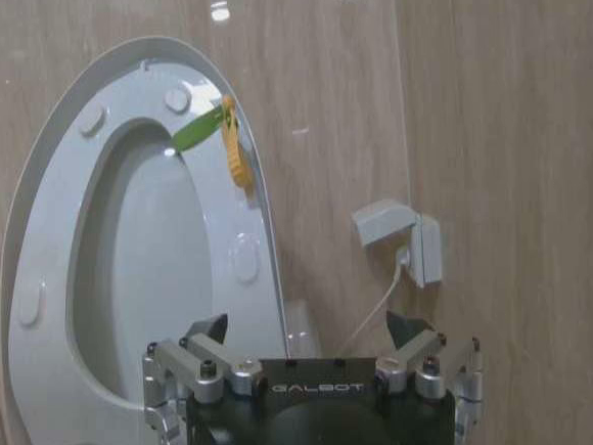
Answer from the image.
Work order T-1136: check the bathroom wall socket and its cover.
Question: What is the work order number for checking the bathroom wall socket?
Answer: The work order number is T-1136.

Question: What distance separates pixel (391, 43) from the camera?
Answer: 29.4 inches

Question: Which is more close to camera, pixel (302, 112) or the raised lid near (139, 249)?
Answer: The raised lid near (139, 249)

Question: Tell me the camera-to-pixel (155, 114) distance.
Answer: 19.1 inches

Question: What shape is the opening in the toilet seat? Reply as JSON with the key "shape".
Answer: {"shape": "oval"}

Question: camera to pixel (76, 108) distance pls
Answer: 20.5 inches

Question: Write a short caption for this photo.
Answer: Robot gripper facing a bathroom wall

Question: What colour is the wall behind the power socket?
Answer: Beige-brown

